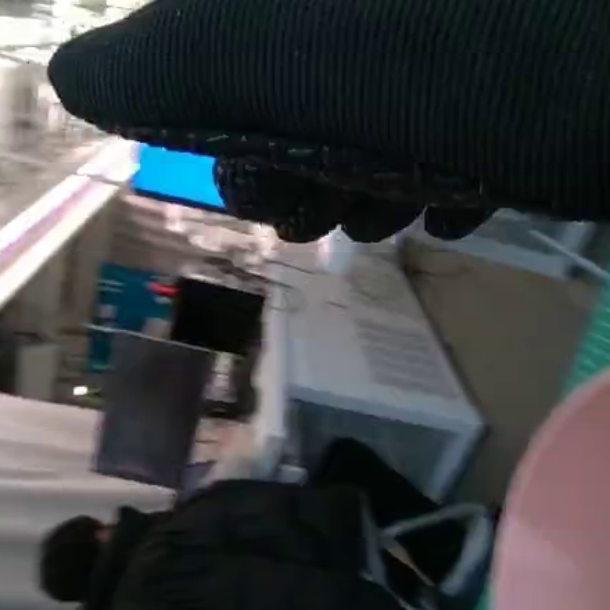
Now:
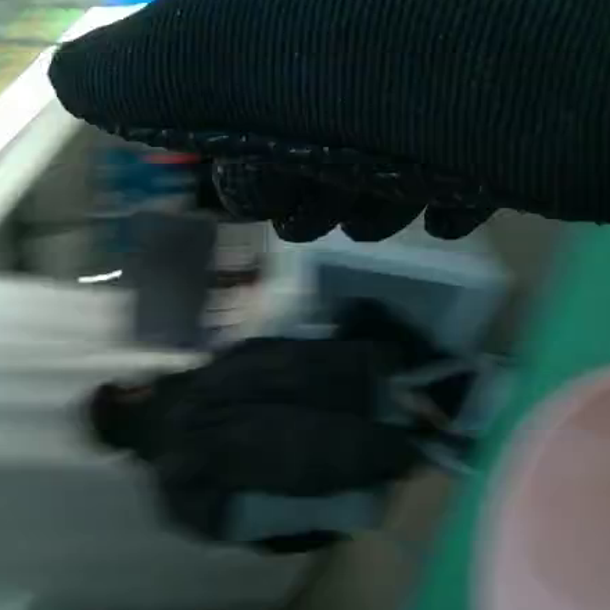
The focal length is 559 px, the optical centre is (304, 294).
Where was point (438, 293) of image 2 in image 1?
[417, 435]
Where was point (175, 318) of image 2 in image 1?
[149, 444]
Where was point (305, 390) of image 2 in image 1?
[277, 538]
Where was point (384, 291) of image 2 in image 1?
[363, 431]
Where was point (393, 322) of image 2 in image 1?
[370, 465]
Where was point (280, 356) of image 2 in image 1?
[254, 500]
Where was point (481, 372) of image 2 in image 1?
[459, 524]
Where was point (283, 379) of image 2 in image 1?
[255, 525]
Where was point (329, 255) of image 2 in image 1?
[309, 392]
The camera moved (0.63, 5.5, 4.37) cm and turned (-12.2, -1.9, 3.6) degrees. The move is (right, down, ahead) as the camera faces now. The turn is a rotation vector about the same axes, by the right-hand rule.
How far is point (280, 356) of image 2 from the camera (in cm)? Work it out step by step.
Match in image 1: (254, 500)
Lens distortion: small
Without the rotation = (254, 500) rotated by (12.2, 1.9, -3.6) degrees = (284, 375)
Disparity in y = 375 - 356 = 19 px
Pixels from centre = 375 - 294 = 81 px
Depth = (focal length * move down - pixels from centre * move ahead) / disparity = (559 * 5.5 - 81 * 4.37) / 19 = (3074.5 - 353.97) / 19 = 2720.53 / 19 = 143.2 cm
